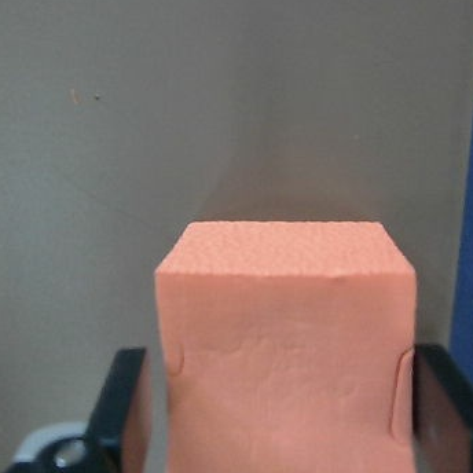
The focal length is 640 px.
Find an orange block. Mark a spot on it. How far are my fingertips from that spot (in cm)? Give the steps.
Where the fingertips would meet: at (278, 377), depth ≈ 16.0 cm
Orange block: at (288, 316), depth ≈ 14.2 cm
Forward = object depth - fingertip depth = 14.2 - 16.0 = -1.8 cm
Right of the fingertips ≈ 0.1 cm
Down from the fingertips ≈ -2.0 cm
Total distance = √(forward² + right² + down²) = √((-1.8)² + 0.1² + (-2.0)²) = 2.7 cm
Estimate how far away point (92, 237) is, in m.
0.207
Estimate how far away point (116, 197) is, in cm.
20.5
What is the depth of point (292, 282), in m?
0.142
